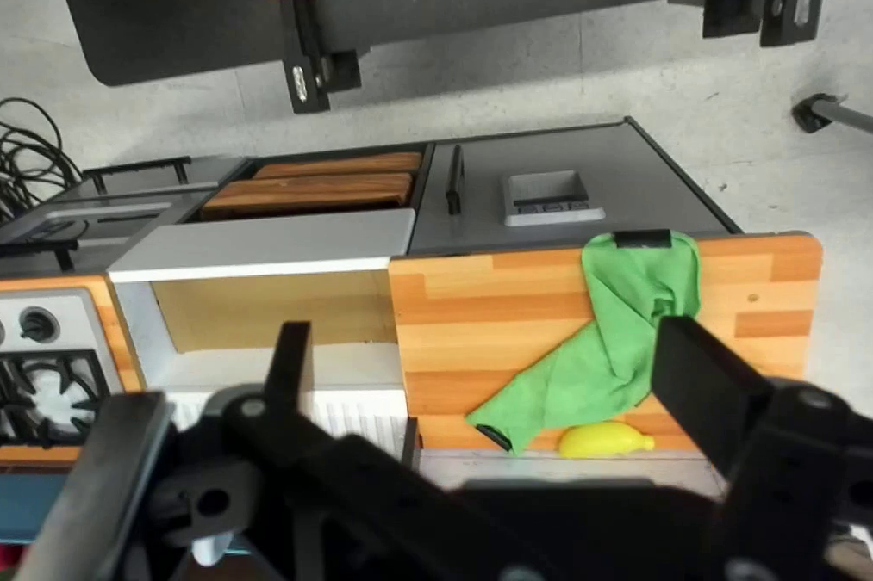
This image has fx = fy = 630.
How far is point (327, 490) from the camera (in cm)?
8.6
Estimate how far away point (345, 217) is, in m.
0.831
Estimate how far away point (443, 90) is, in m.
1.175
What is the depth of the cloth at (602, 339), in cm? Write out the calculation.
Physical size ~ 27.2 cm
Opposite edges: (532, 441), (677, 232)
Apparent size = sqrt((677 - 532)**2 + (441 - 232)**2) = 254 px
Depth = focal length * physical size / apparent size = 630 * 27.2 / 254 = 67.5 cm
